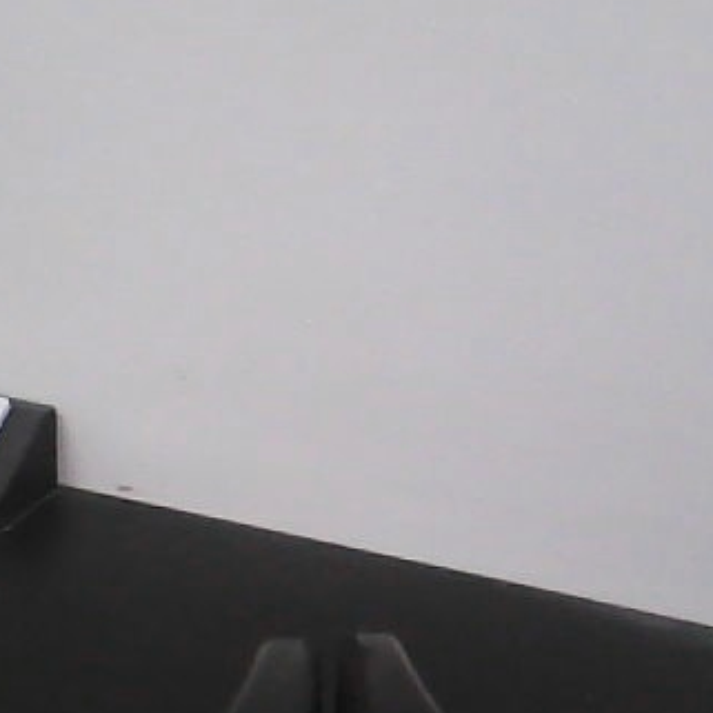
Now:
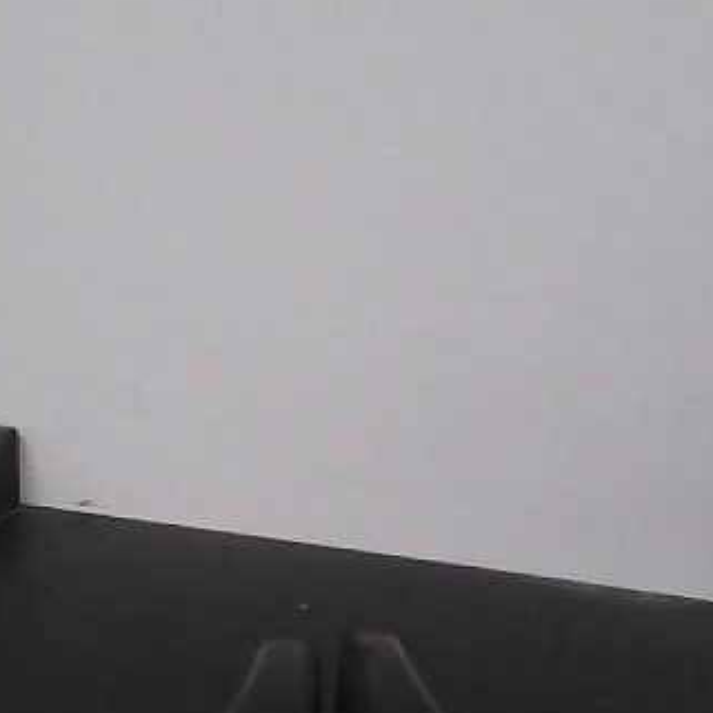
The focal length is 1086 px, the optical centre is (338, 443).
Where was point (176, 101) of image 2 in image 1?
[233, 64]
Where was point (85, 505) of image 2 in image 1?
[125, 490]
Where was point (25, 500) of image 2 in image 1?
[63, 481]
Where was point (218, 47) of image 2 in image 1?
[283, 5]
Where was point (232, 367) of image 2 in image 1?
[286, 359]
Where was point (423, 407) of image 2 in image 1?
[493, 416]
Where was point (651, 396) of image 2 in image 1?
out of view
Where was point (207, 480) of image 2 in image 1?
[255, 474]
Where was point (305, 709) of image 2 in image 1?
on the gripper
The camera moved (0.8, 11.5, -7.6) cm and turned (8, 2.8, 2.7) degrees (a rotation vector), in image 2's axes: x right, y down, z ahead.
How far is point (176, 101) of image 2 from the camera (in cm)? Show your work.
Match in image 1: (233, 64)
Lens distortion: small
Corrected for the turn = (233, 64) rotated by (-8, -2.8, -2.7) degrees = (170, 232)
Shift in y = 232 − 101 = 131 px
Pixels from centre = 232 − 443 = -211 px
Depth = (focal length × move down − pixels from centre × move ahead) ÷ shift = (1086 × 11.5 − (-211) × (-7.6)) ÷ 131 = (12489 − 1603.6) ÷ 131 = 10885.4 ÷ 131 = 83.1 cm
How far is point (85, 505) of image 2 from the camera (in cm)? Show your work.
Match in image 1: (125, 490)
Lens distortion: small
Corrected for the turn = (125, 490) rotated by (-8, -2.8, -2.7) degrees = (71, 657)
Shift in y = 657 − 505 = 152 px
Pixels from centre = 657 − 443 = 214 px
Depth = (focal length × move down − pixels from centre × move ahead) ÷ shift = (1086 × 11.5 − 214 × (-7.6)) ÷ 152 = (12489 − (-1626.4)) ÷ 152 = 14115.4 ÷ 152 = 92.9 cm
